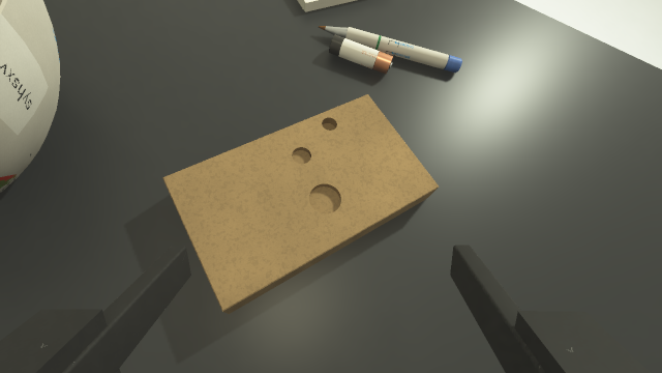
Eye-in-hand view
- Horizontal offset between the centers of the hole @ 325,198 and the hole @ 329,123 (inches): 2
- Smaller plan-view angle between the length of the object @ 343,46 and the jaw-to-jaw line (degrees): 20
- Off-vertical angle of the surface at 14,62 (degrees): 6
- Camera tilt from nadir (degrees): 26
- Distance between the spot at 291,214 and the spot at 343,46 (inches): 6
